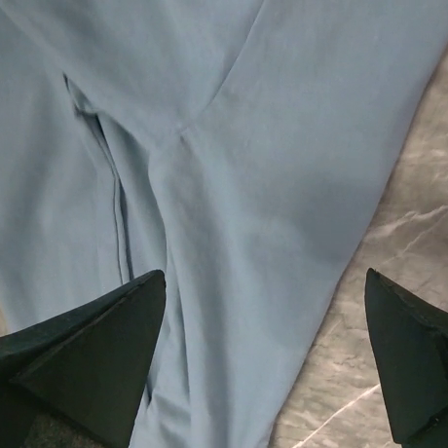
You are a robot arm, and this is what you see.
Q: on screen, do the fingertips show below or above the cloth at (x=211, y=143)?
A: The fingertips appear below the cloth at (x=211, y=143) in the image.
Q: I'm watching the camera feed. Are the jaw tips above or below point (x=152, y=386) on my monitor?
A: The jaw tips appear above point (x=152, y=386) in the photo.
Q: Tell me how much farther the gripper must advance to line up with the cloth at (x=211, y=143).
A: Approx. 7.6 centimeters.
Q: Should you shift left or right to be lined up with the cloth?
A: It's left for the cloth.
